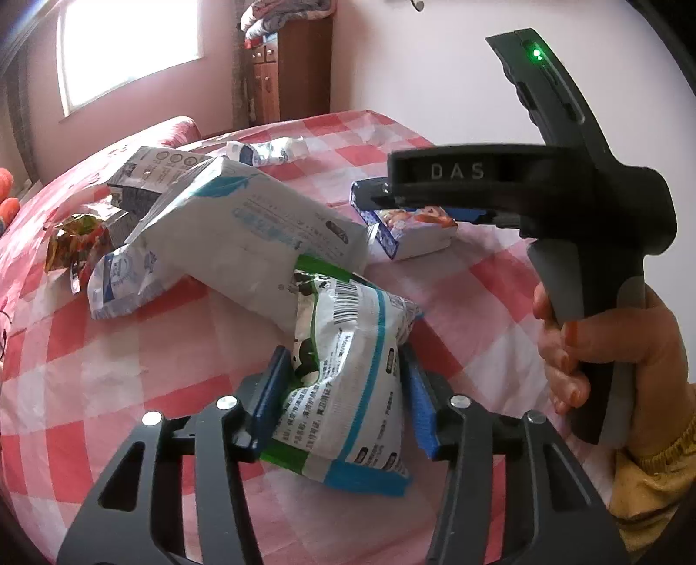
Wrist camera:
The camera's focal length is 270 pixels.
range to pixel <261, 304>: 12.8 cm.
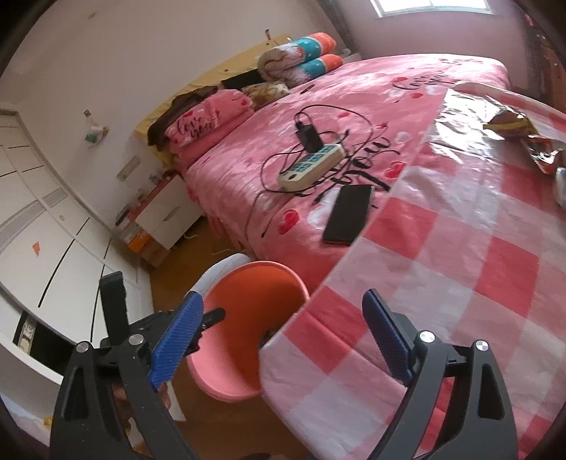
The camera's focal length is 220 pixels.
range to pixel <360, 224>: 31.5 cm.
